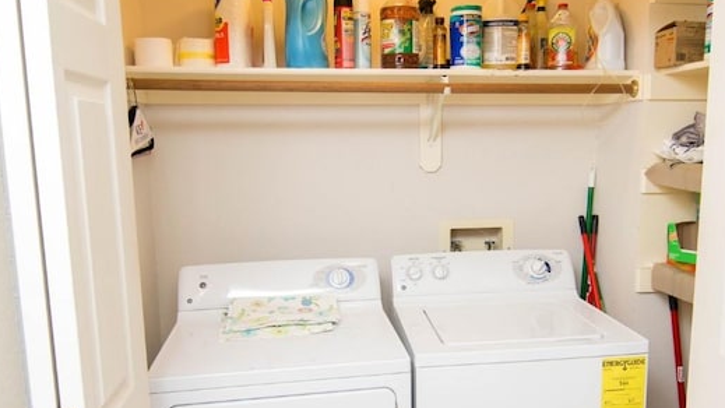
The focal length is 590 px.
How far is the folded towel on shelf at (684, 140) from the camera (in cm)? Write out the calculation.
Edge pixels: (696, 111), (696, 163)
Real size ≈ 17.2 cm
Size in the image = 163 − 111 = 52 px
Depth = focal length × real size / size in the image = 590 × 17.2 / 52 = 195.2 cm
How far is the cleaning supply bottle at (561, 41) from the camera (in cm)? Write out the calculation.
Edge pixels: (559, 3), (562, 71)
Real size ≈ 25.0 cm
Size in the image = √((562 − 559)² + (71 − 3)²) = 68 px
Depth = focal length × real size / size in the image = 590 × 25.0 / 68 = 216.9 cm
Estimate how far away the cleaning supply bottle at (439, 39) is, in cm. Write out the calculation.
Edge pixels: (441, 16), (440, 69)
Real size ≈ 19.7 cm
Size in the image = √((441 − 440)² + (69 − 16)²) = 53 px
Depth = focal length × real size / size in the image = 590 × 19.7 / 53 = 219.3 cm
